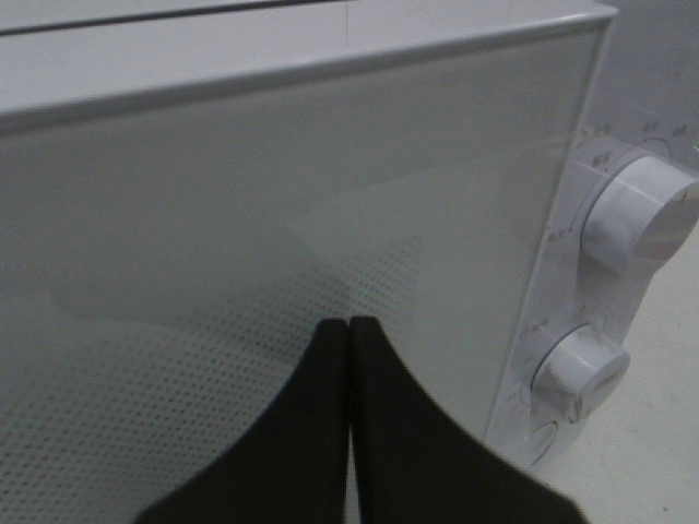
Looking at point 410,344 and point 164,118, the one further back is point 410,344.
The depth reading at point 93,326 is 3.5 in.
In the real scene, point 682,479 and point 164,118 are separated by 11.3 in, point to point.
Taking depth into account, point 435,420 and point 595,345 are 4.8 in apart.
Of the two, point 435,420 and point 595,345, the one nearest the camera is point 435,420.
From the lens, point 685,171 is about 5.7 in away.
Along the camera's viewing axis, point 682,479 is 10.1 in out.
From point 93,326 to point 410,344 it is 3.0 in.
